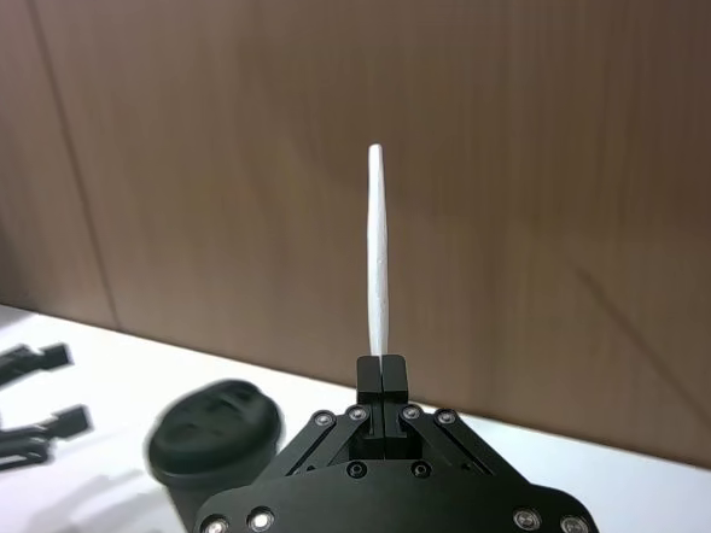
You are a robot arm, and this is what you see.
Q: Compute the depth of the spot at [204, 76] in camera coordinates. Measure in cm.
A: I'd say 42.3 centimetres.
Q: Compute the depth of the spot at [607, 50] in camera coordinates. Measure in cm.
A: I'd say 29.5 centimetres.
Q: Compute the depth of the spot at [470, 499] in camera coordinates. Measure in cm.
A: I'd say 10.7 centimetres.
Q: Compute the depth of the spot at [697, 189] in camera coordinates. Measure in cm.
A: I'd say 30.5 centimetres.
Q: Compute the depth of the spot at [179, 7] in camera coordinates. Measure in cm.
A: I'd say 40.6 centimetres.
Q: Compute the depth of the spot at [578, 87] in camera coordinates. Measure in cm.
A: I'd say 30.9 centimetres.
